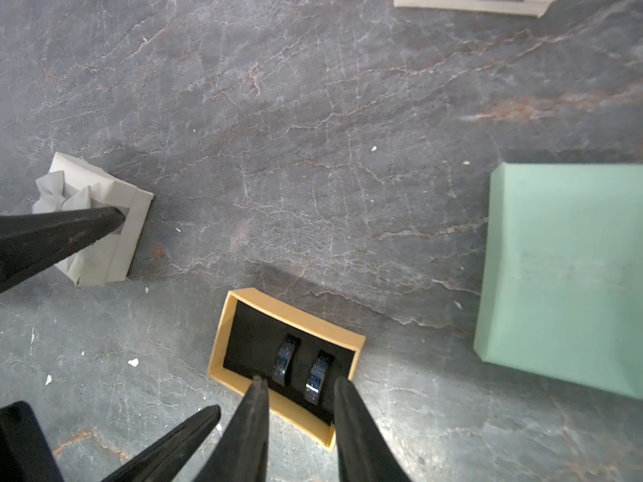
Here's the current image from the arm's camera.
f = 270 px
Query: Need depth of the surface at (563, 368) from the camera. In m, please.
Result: Roughly 0.112 meters.
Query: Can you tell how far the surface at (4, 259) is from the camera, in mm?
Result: About 110 millimeters from the camera.
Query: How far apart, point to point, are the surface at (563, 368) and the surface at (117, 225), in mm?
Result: About 200 millimeters.
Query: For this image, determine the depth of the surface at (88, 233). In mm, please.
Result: 118 millimeters, roughly.
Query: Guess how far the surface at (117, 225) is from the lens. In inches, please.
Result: I'd estimate 4.9 inches.
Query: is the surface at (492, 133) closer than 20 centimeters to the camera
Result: yes
